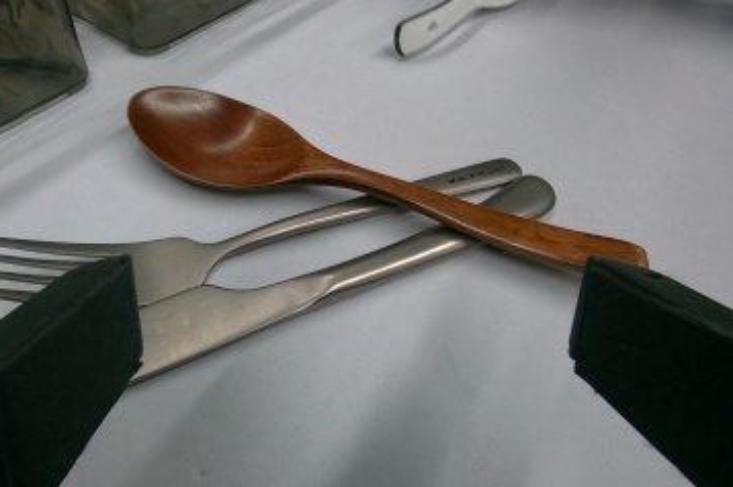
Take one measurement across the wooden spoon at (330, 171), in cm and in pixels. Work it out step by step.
Real size ≈ 17.7 cm
Edge pixels: (130, 117), (645, 258)
Size in the image = sqrt((645 - 130)^2 + (258 - 117)^2) = 534 px
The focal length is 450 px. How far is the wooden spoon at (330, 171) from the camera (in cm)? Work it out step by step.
Depth = focal length * real size / size in the image = 450 * 17.7 / 534 = 14.9 cm
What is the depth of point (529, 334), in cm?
14.3
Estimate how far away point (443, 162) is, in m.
0.186
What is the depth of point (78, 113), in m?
0.176
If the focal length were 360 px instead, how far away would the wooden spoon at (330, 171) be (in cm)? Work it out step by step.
Depth = focal length * real size / size in the image = 360 * 17.7 / 534 = 11.9 cm
